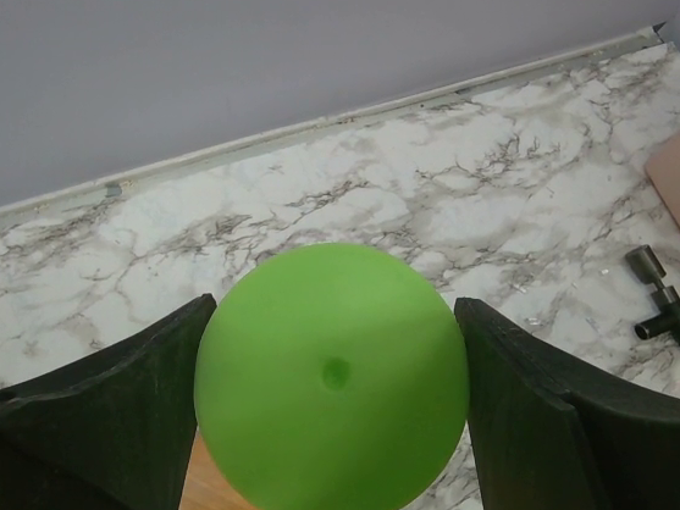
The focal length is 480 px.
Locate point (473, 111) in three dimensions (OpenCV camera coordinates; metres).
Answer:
(0.174, -0.187, 0.614)

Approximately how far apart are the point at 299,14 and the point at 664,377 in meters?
0.545

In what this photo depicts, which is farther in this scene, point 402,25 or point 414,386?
point 402,25

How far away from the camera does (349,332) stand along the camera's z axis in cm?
12.2

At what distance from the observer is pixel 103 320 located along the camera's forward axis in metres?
0.495

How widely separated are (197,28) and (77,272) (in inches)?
11.03

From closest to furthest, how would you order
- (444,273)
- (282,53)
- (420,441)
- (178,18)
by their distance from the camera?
(420,441) < (178,18) < (282,53) < (444,273)

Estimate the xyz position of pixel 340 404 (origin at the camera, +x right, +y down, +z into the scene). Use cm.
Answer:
(0.0, 3.8, 12.1)

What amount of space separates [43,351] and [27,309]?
0.048m

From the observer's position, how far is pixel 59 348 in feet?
1.587

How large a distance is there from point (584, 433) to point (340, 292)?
72 millimetres

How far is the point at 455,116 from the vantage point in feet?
1.997

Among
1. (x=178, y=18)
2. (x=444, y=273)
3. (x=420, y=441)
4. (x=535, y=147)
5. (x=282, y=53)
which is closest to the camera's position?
(x=420, y=441)

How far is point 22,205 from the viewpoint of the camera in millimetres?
530

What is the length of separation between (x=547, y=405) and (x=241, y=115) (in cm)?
52.2

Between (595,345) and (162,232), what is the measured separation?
1.633 ft

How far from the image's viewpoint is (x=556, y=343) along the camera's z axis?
52.3 centimetres

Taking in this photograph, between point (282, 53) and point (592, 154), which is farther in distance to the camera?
point (592, 154)

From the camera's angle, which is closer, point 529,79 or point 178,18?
point 178,18

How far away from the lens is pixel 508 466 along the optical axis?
0.098 meters

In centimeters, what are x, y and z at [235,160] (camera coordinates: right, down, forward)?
(-12.3, -11.1, 56.5)

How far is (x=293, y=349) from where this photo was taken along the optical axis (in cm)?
12.2

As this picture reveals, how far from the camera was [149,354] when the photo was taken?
0.332 feet
